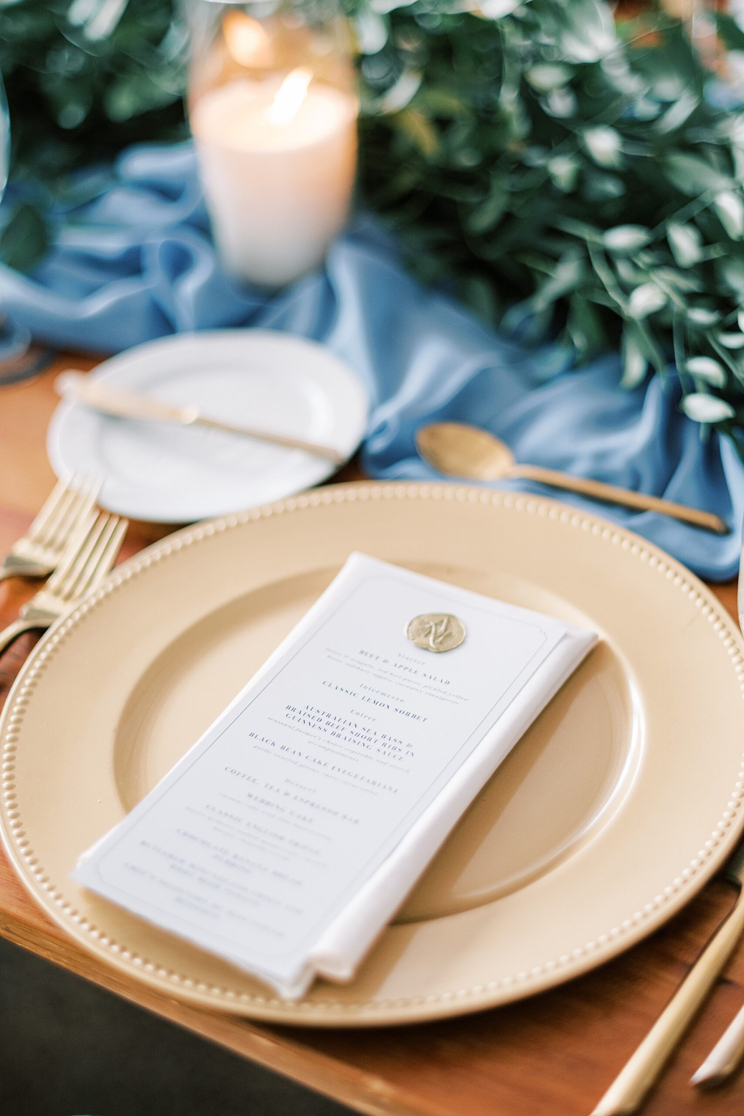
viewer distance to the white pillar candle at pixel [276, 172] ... 0.859 metres
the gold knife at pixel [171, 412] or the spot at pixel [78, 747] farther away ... The gold knife at pixel [171, 412]
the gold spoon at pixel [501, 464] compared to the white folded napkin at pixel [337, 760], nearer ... The white folded napkin
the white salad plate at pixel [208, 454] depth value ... 0.792 metres
